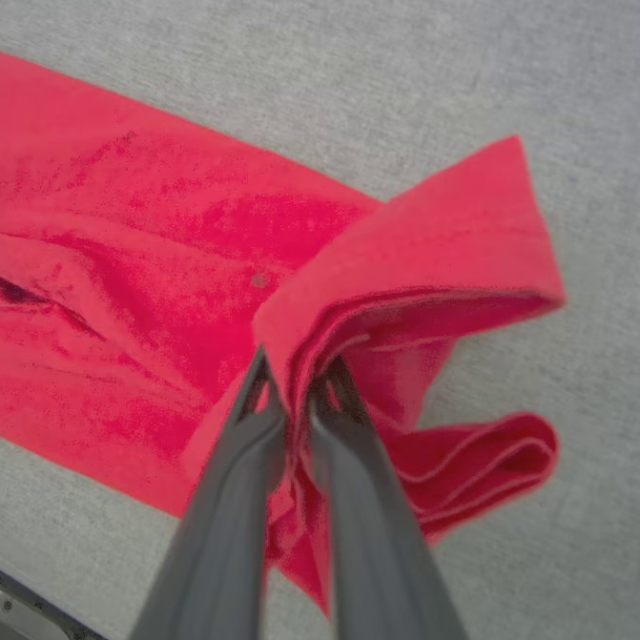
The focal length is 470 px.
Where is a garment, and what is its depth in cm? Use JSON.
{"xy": [5, 234], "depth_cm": 18.6}
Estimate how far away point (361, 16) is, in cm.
18.9
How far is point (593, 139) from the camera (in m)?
0.169
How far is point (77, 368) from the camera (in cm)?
18.2
